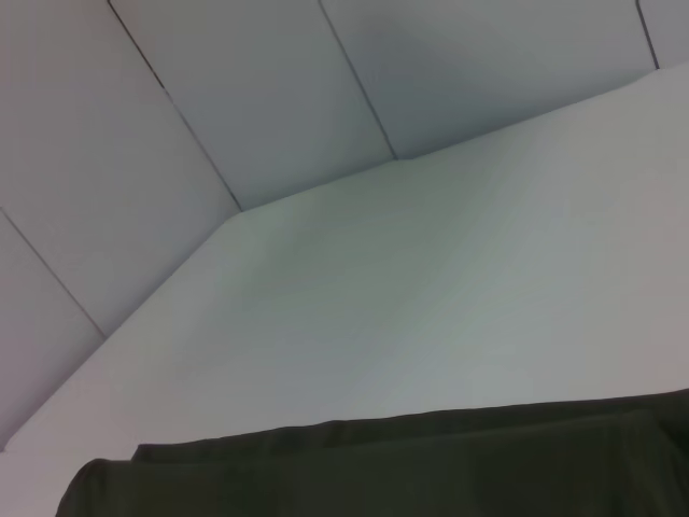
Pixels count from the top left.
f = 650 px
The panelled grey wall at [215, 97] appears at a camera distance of 1.155 meters.
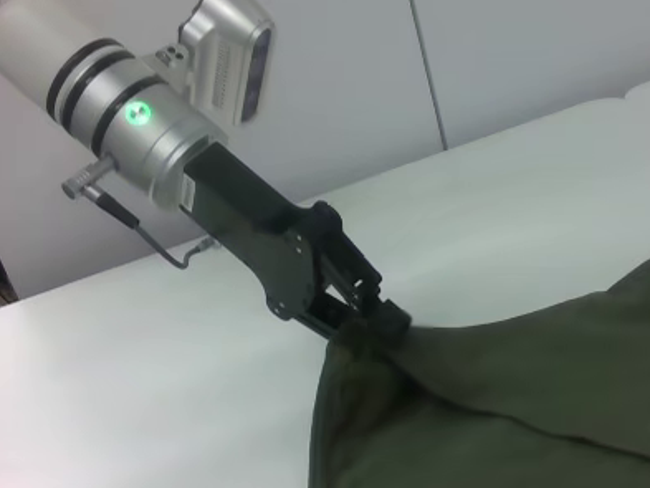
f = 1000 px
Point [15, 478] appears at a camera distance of 0.595 meters.
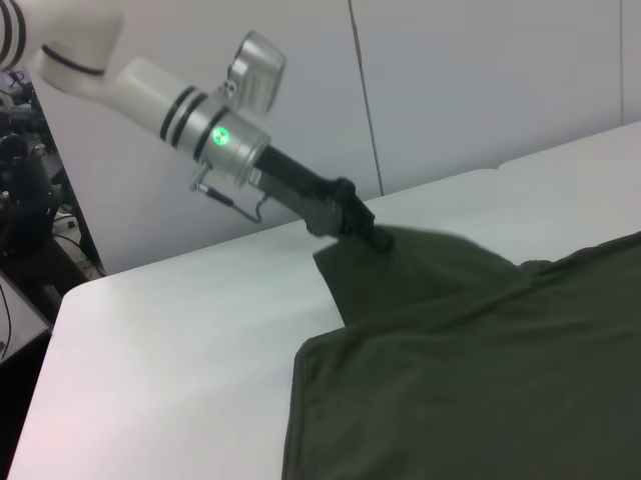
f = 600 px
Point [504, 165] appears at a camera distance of 0.874 meters.
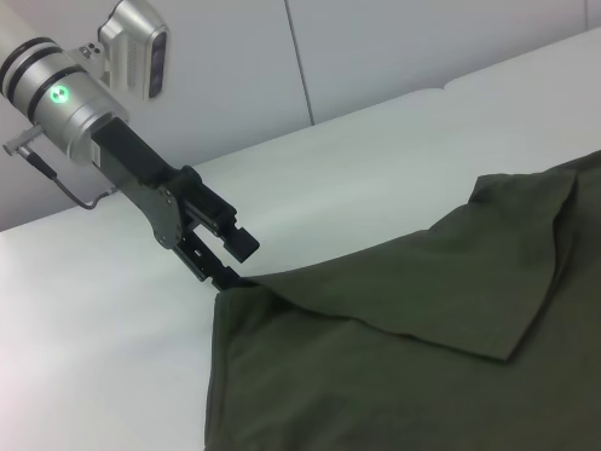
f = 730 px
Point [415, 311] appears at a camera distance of 0.505 meters.
